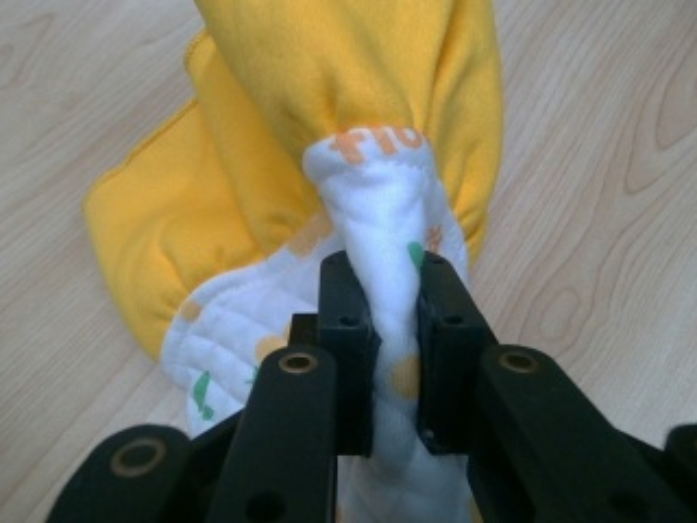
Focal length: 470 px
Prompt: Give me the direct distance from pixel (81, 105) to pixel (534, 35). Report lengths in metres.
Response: Approximately 0.220 metres.

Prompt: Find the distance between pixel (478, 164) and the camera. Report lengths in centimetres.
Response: 15.3 centimetres from the camera.

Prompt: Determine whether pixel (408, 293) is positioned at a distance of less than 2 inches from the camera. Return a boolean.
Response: False

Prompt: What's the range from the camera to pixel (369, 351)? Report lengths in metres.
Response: Depth: 0.082 metres.

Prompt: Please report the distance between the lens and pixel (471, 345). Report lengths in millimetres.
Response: It's roughly 77 millimetres from the lens.

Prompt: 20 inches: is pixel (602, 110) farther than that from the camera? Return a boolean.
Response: False

